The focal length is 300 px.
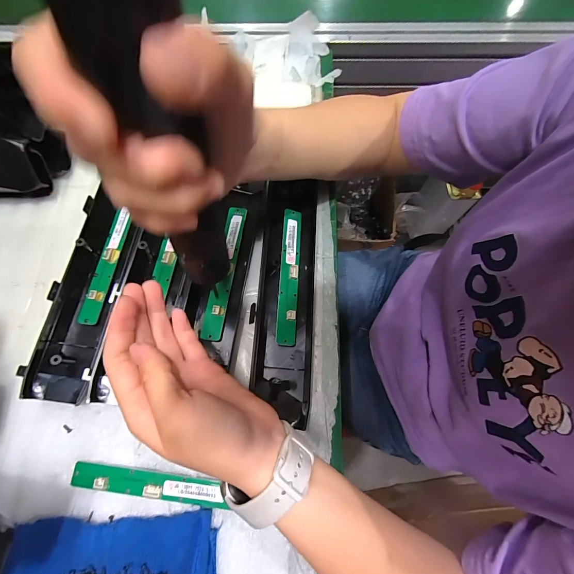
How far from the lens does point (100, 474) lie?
9.48 inches

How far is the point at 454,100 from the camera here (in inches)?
9.90

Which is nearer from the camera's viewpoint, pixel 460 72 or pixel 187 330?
pixel 187 330

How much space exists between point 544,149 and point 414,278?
0.231 m

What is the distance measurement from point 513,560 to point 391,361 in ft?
0.694

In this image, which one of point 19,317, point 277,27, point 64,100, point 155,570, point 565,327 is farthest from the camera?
point 277,27

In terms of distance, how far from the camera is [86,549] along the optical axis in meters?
0.224

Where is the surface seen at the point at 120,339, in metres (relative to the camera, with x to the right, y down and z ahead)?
(-0.108, 0.034, 0.192)

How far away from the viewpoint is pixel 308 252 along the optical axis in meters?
0.307

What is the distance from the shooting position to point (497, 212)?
0.248 metres

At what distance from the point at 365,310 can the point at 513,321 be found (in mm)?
259

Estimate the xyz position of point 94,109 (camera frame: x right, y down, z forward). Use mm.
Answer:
(-63, -58, 99)

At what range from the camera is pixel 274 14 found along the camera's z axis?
2.755 feet

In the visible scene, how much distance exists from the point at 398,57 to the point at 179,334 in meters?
0.484

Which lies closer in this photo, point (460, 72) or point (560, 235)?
point (560, 235)

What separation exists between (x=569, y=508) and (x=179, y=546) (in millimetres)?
277

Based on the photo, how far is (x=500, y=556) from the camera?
0.701 feet

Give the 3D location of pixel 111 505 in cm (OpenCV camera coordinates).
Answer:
(-14.1, 17.6, 23.6)

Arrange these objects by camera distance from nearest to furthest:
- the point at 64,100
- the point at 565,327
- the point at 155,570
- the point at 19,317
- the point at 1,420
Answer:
the point at 64,100 → the point at 565,327 → the point at 155,570 → the point at 1,420 → the point at 19,317

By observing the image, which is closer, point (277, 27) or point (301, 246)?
point (301, 246)

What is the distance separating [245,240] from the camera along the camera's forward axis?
12.02 inches

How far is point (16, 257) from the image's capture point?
1.011ft

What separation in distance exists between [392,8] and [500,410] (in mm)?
1198
